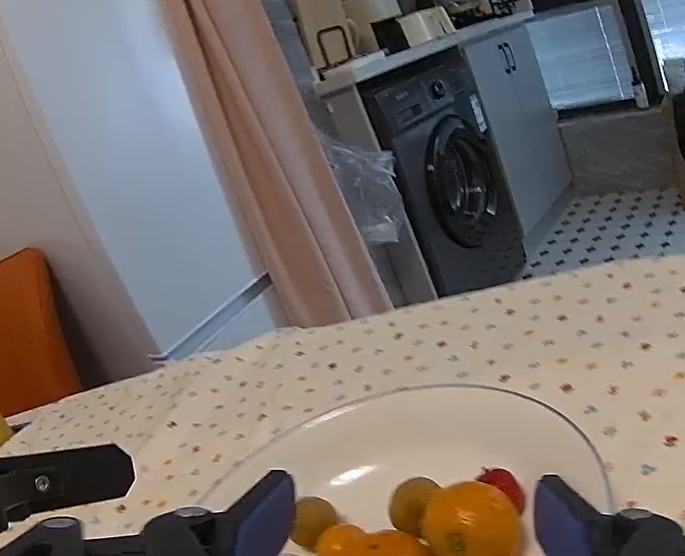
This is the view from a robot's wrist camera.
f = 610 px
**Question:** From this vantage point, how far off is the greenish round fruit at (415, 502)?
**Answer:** 0.24 m

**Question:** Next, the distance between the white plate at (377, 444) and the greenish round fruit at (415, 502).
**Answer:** 0.07 m

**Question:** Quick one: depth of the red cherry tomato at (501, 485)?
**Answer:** 0.24 m

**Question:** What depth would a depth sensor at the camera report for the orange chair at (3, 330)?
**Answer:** 1.16 m

